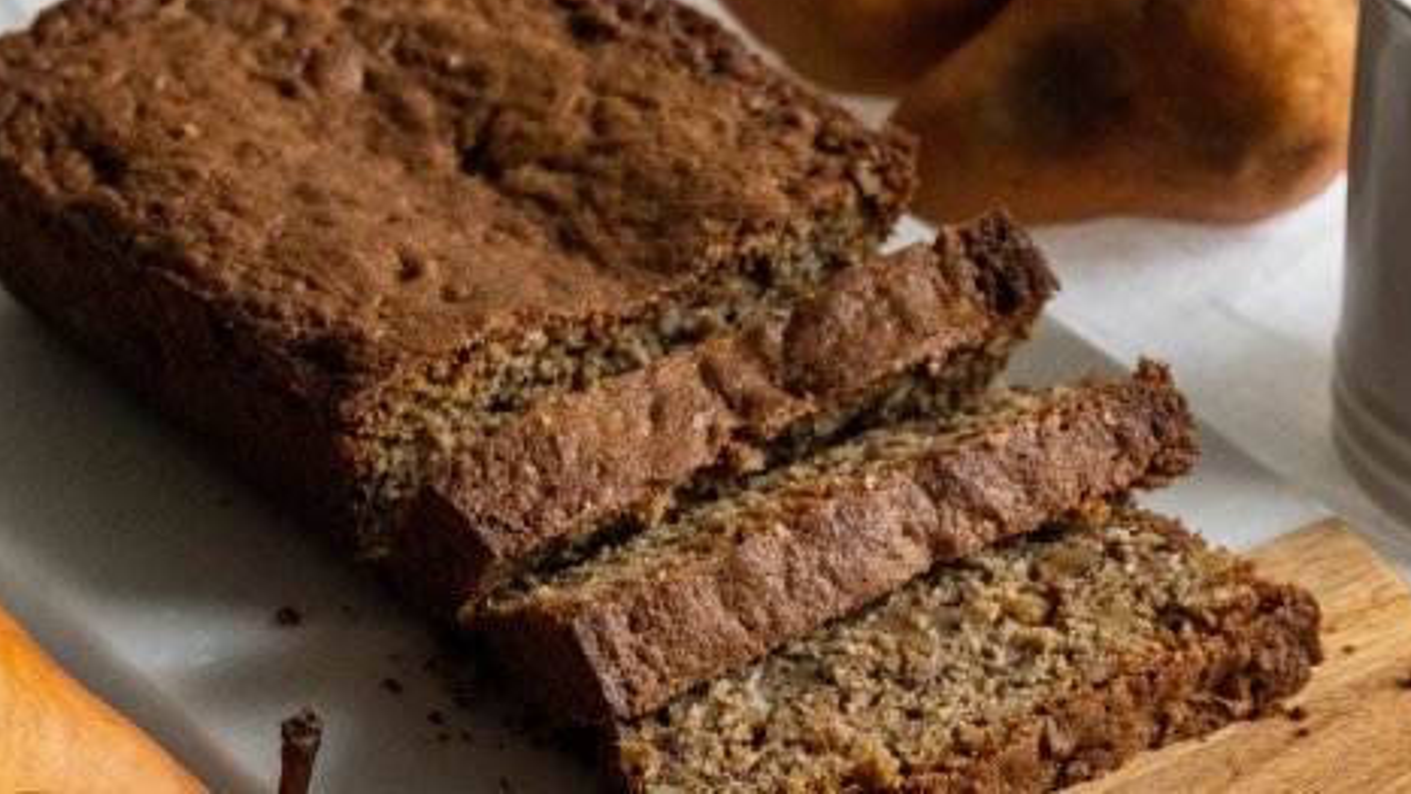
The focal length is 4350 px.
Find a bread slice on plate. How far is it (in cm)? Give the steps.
Pixel: (828, 540)
Endpoints: (507, 668), (1179, 395)
Size in the image = √((1179 − 507)² + (668 − 395)²) = 725 px
Actual size ≈ 11.3 cm
Distance from the camera = focal length × actual size ÷ size in the image = 4350 × 11.3 ÷ 725 = 67.8 cm
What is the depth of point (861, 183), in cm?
73.0
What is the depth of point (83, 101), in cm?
74.0
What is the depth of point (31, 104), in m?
0.741
